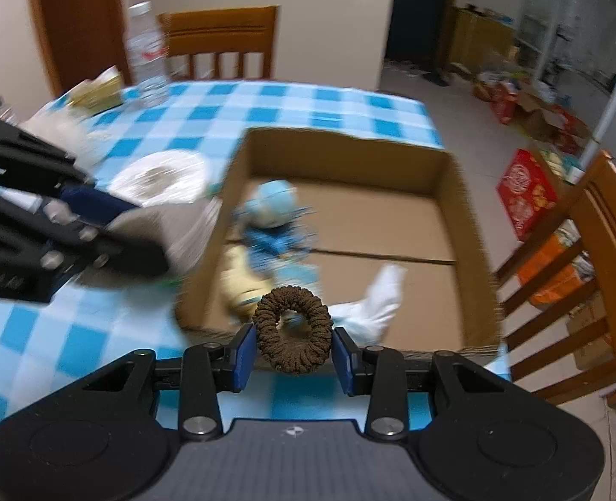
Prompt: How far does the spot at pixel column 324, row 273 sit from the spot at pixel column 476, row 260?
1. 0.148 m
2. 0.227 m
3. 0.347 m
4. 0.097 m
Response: 1

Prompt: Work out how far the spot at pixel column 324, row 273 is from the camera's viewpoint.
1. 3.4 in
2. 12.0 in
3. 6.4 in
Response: 2

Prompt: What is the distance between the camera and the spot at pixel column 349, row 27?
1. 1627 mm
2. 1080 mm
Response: 1

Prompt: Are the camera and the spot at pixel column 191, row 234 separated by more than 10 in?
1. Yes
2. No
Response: 2

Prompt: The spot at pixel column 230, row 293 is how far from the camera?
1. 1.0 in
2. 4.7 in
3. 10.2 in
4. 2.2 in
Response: 3

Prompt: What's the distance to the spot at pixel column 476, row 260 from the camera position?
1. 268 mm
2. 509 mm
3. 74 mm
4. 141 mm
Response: 1

